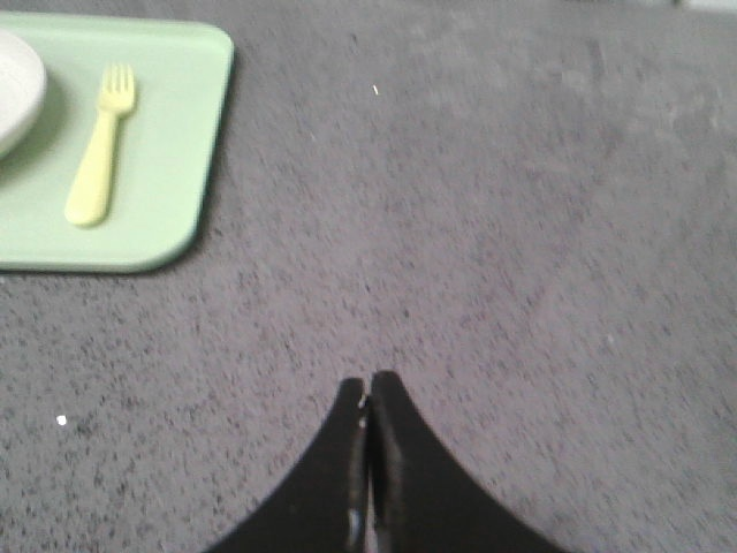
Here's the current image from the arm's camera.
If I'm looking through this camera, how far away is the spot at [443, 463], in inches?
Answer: Somewhere near 3.2 inches.
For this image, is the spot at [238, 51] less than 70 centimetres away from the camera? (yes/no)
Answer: Yes
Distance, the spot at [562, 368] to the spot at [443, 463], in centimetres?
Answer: Roughly 24.1 centimetres.
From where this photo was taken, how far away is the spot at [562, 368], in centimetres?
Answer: It's 30.1 centimetres away.
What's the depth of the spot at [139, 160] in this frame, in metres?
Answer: Estimated at 0.384 metres.
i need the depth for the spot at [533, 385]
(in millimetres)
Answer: That's 293 millimetres.
